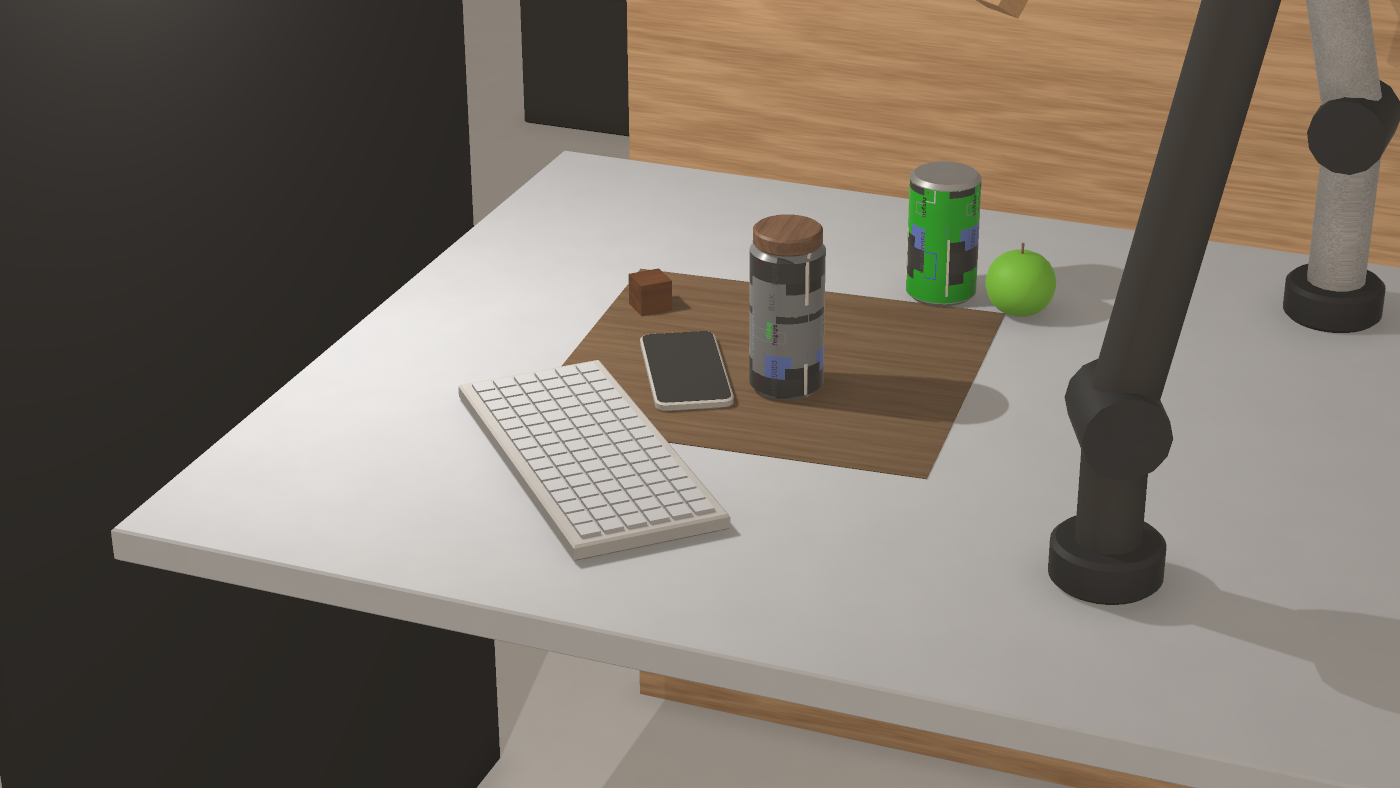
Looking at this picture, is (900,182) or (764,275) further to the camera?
(900,182)

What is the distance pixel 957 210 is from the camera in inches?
90.20

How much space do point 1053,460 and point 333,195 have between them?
0.814m

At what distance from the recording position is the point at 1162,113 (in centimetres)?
265.4

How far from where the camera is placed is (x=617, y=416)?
2106 mm

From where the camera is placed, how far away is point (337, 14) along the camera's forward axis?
95.66 inches

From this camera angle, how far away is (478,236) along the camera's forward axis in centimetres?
249.3

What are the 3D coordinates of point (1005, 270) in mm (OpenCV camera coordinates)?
(279, -113, 2287)

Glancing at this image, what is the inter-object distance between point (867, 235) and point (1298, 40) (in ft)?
1.632

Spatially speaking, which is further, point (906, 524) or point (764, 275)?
point (764, 275)

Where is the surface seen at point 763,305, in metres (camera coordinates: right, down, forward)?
(0.054, -0.075, 2.129)

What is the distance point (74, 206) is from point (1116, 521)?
88.7cm

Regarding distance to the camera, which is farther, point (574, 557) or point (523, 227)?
point (523, 227)

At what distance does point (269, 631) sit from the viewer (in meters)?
2.502

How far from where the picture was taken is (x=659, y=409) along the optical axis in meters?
2.150

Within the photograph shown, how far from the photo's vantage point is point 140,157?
2146mm

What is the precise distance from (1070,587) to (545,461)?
444mm
